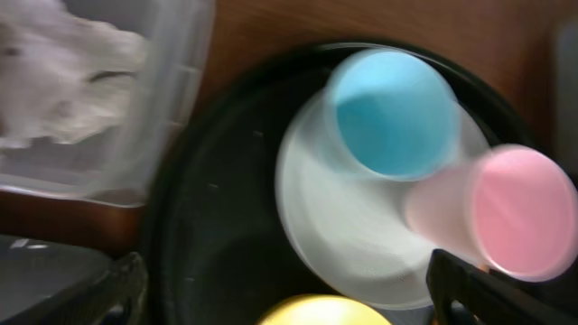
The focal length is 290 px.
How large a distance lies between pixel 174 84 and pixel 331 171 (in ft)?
0.477

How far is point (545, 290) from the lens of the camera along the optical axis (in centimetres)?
26.0

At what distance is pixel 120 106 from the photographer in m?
0.213

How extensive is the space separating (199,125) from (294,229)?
107mm

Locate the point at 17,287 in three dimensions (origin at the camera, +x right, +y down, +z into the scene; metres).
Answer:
(-0.186, 0.085, 0.198)

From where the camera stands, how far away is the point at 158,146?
0.733 feet

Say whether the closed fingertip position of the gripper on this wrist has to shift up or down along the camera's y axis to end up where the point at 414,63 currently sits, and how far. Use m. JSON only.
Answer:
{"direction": "up", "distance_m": 0.094}

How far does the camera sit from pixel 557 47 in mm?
315

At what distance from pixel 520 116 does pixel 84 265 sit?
0.384 m

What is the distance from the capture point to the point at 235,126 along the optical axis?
0.789 feet

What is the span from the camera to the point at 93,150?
215 millimetres

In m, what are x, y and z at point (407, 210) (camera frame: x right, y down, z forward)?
(0.100, 0.040, 0.249)

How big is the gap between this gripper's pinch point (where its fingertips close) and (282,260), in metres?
0.144

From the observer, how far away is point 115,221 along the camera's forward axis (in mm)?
216

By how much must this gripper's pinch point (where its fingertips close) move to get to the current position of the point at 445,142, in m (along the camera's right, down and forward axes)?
(0.089, -0.046, 0.069)

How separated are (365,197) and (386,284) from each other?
0.072 meters

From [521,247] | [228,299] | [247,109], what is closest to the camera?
[521,247]

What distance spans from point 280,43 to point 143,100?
4.96 inches

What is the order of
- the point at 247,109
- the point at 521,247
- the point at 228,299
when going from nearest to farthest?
the point at 521,247 < the point at 228,299 < the point at 247,109

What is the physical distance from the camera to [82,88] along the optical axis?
0.199 meters

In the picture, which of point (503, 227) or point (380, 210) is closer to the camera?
point (503, 227)

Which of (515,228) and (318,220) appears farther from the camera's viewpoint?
(318,220)

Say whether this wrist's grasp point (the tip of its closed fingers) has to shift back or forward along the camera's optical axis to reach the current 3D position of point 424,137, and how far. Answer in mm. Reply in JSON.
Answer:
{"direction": "forward", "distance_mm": 85}

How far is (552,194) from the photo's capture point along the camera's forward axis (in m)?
0.180

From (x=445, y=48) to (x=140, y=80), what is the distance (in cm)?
28.6

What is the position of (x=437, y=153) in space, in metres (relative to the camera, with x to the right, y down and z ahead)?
(0.083, -0.006, 0.164)

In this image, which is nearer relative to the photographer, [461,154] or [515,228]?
[515,228]
